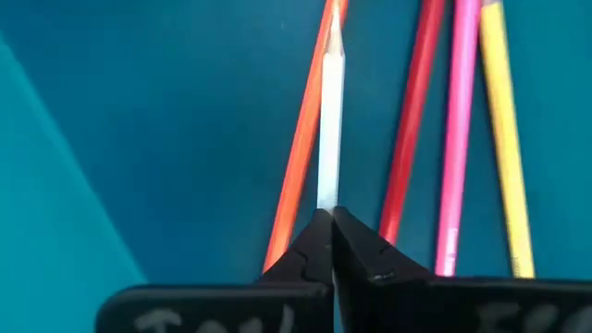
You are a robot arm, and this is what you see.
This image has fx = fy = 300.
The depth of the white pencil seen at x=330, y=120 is 10.9 centimetres.
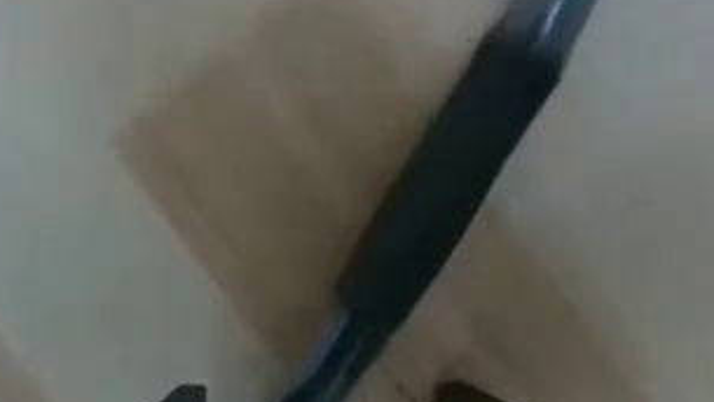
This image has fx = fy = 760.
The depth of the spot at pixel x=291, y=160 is 10.8 centimetres.
